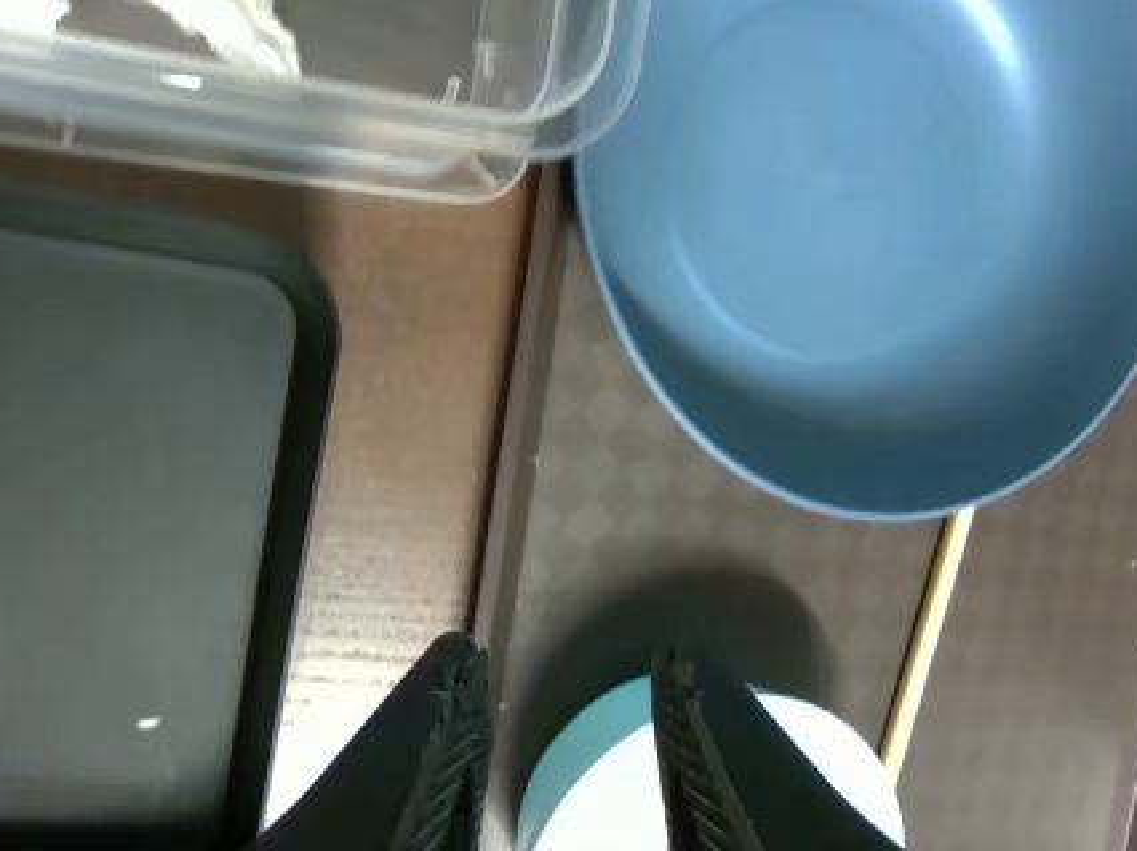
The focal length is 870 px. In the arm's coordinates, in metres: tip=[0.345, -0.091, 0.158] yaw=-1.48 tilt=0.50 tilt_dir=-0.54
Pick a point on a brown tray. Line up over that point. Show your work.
Brown tray: pixel (641, 548)
Where the gripper would land: (382, 454)
Offset right in the image ≈ 0.080 m
Offset up in the image ≈ -0.033 m
Image right, in the arm's axes = (cos(yaw), sin(yaw)) = (cos(-1.48), sin(-1.48)) = (0.091, -0.996)
Image up, in the arm's axes = (-sin(yaw), cos(yaw)) = (0.996, 0.091)
Move = offset right · image right + offset up · image up = 0.080 · (0.091, -0.996) + (-0.033) · (0.996, 0.091) = (-0.026, -0.083) m
Target = tip + move = (0.345, -0.091) + (-0.026, -0.083) = (0.319, -0.174) m
Distance to move = √((-0.026)² + (-0.083)²) = 0.087 m
Lined up before the move (within 0.02 m)? 0.087 ≥ 0.02, so no
